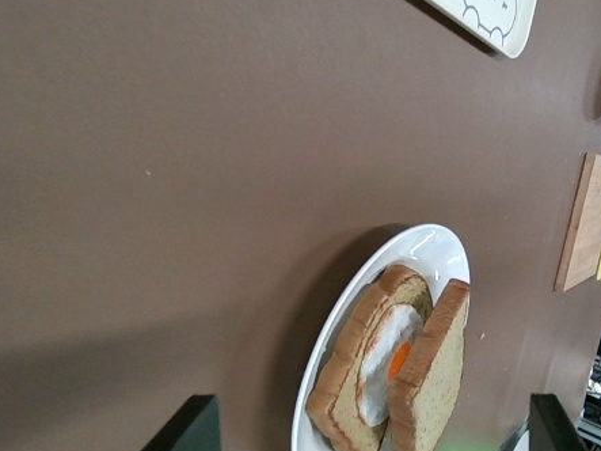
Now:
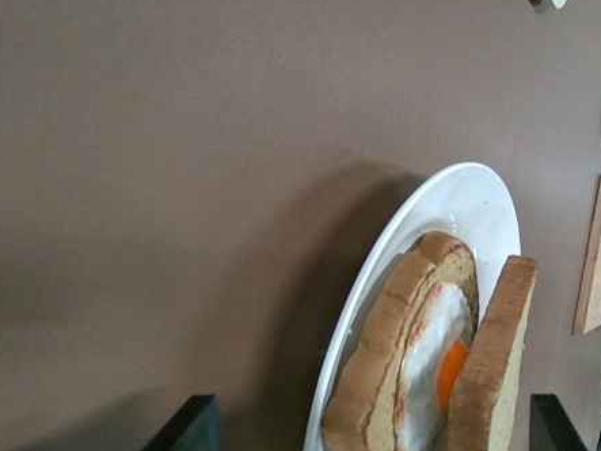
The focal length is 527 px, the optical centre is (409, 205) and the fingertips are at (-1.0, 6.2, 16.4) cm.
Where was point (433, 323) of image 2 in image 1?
[384, 337]
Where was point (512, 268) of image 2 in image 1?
[449, 290]
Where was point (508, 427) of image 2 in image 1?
[451, 392]
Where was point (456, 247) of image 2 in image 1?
[407, 279]
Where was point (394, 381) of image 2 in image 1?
[355, 377]
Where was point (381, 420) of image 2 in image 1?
[345, 401]
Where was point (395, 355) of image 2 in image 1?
[355, 361]
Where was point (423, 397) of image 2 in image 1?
[378, 383]
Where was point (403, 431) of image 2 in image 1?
[362, 405]
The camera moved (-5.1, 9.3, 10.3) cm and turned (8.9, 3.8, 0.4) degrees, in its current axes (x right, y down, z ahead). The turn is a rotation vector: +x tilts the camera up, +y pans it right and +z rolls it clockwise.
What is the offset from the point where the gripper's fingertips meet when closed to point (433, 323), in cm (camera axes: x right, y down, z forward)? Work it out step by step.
In image 1: (384, 337)
Lens distortion: small
Without the rotation = (384, 337) rotated by (-8.9, -3.8, -0.4) degrees = (348, 430)
Shift in y = 430 - 323 = 107 px
Pixels from centre = 430 - 205 = 225 px
Depth = (focal length * move down - pixels from centre * move ahead) / shift = (527 * 9.3 - 225 * 10.3) / 107 = (4901.1 - 2317.5) / 107 = 2583.6 / 107 = 24.1 cm
Right of the camera = (x - centre x) * depth / focal length = (433 - 409) * 24.1 / 527 = 1.1 cm
Down from the camera = (y - centre y) * depth / focal length = (323 - 205) * 24.1 / 527 = 5.4 cm
From the fingertips = (right, down, depth) - fingertips = (1.1, 5.4, 24.1) - (-1.0, 6.2, 16.4) = (2.1, -0.8, 7.7) cm
Between the fingers? no
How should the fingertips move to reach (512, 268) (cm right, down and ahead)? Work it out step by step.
In image 1: (449, 290)
Lens distortion: small
Without the rotation = (449, 290) rotated by (-8.9, -3.8, -0.4) degrees = (416, 376)
Shift in y = 376 - 268 = 108 px
Pixels from centre = 376 - 205 = 171 px
Depth = (focal length * move down - pixels from centre * move ahead) / shift = (527 * 9.3 - 171 * 10.3) / 108 = (4901.1 - 1761.3) / 108 = 3139.8 / 108 = 29.1 cm
Right of the camera = (x - centre x) * depth / focal length = (512 - 409) * 29.1 / 527 = 5.7 cm
Down from the camera = (y - centre y) * depth / focal length = (268 - 205) * 29.1 / 527 = 3.5 cm
From the fingertips = (right, down, depth) - fingertips = (5.7, 3.5, 29.1) - (-1.0, 6.2, 16.4) = (6.7, -2.7, 12.7) cm
Between the fingers? no
